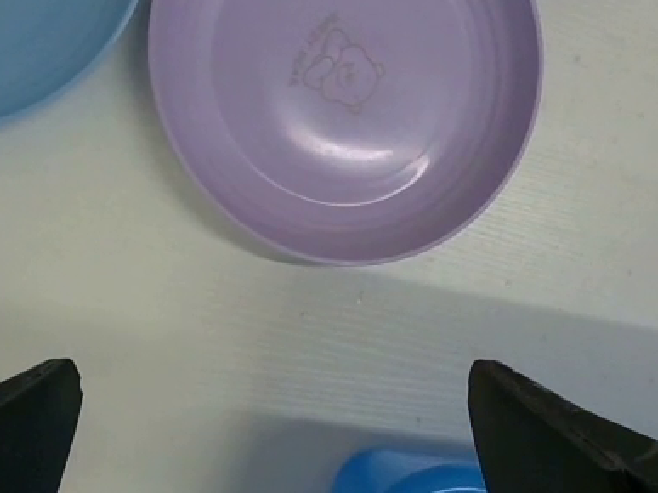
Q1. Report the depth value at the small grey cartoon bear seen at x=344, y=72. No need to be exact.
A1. 34 centimetres

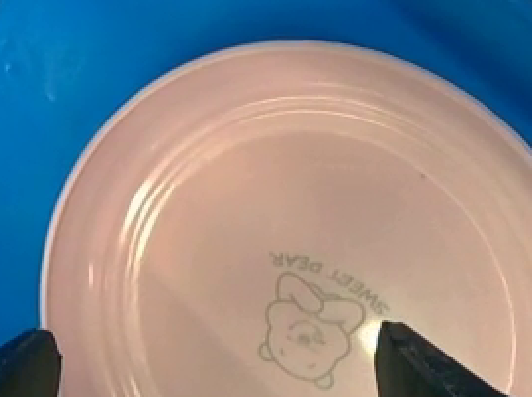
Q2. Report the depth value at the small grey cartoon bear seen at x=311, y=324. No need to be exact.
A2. 26 centimetres

